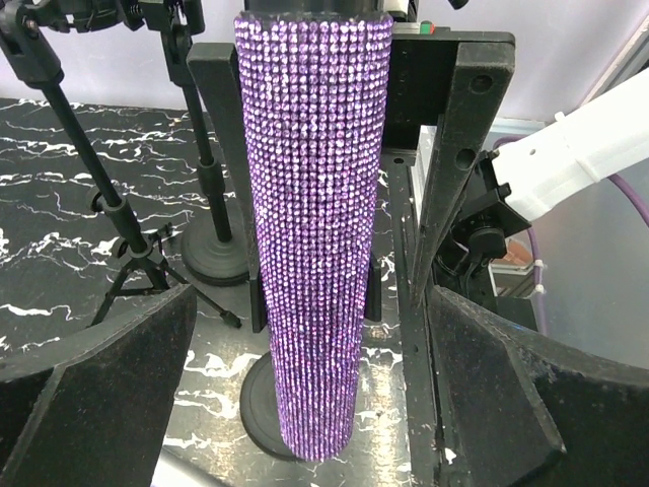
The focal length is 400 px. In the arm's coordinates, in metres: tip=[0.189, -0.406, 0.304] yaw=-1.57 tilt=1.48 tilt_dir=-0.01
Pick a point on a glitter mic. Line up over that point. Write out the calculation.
Glitter mic: at (311, 68)
Where the gripper would land: (312, 295)
Offset right in the image: about -0.004 m
Offset up in the image: about 0.020 m
Image right, in the arm's axes = (cos(yaw), sin(yaw)) = (cos(-1.57), sin(-1.57)) = (0.001, -1.000)
Image up, in the arm's axes = (-sin(yaw), cos(yaw)) = (1.000, 0.001)
Move = offset right * image right + offset up * image up = -0.004 * (0.001, -1.000) + 0.020 * (1.000, 0.001) = (0.020, 0.004) m
New position = tip + move = (0.189, -0.406) + (0.020, 0.004) = (0.209, -0.402) m
Length of the move = sqrt(0.020^2 + 0.004^2) = 0.02040 m
Lined up to begin with (within 0.02 m)? 0.02040 >= 0.02, so no
